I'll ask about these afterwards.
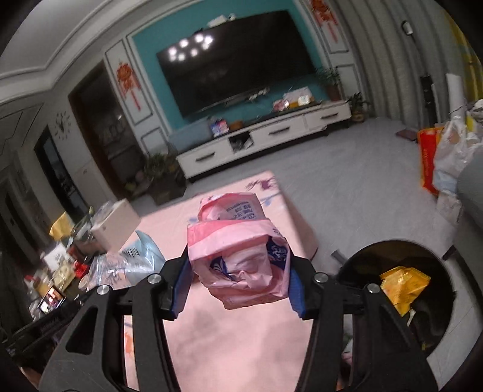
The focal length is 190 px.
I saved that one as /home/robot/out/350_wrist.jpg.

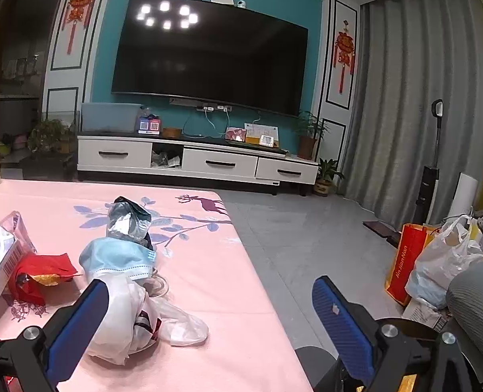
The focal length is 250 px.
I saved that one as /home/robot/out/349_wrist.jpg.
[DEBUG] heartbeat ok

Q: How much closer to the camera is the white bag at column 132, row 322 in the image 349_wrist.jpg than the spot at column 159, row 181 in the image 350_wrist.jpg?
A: 6 ft.
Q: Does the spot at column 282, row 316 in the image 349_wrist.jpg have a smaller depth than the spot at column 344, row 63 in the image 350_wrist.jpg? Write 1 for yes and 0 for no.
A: 1
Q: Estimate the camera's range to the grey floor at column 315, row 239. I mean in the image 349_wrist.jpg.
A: 5 ft.
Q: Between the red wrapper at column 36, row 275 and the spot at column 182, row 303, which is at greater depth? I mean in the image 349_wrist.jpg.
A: The spot at column 182, row 303.
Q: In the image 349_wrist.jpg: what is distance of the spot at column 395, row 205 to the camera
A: 6 ft.
